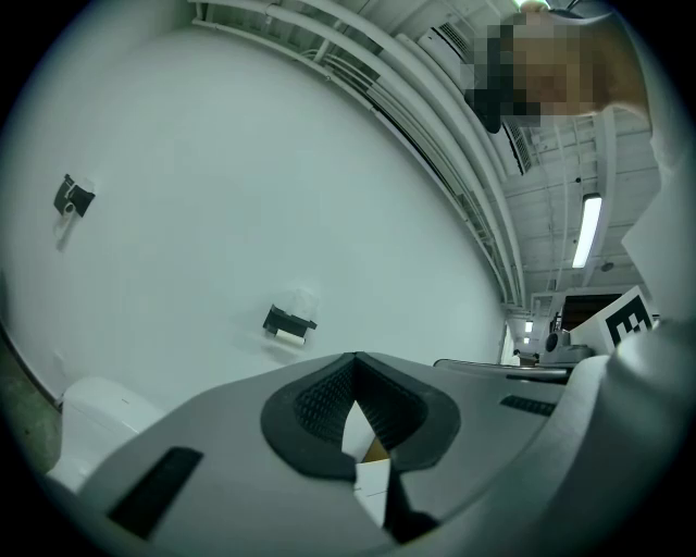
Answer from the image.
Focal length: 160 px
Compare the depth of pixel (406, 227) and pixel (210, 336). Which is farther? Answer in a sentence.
Ranking pixel (406, 227) and pixel (210, 336) by depth, the farther comes out as pixel (406, 227).

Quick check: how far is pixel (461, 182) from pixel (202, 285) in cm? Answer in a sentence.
Measured in 3D, the distance from pixel (461, 182) to pixel (202, 285) is 188.4 centimetres.

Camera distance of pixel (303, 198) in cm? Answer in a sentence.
In this image, the depth of pixel (303, 198) is roughly 64.6 centimetres.

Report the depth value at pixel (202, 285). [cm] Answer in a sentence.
From the lens, pixel (202, 285) is about 44.4 centimetres away.

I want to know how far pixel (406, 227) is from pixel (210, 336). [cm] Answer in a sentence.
Measured in 3D, the distance from pixel (406, 227) to pixel (210, 336) is 113.0 centimetres.

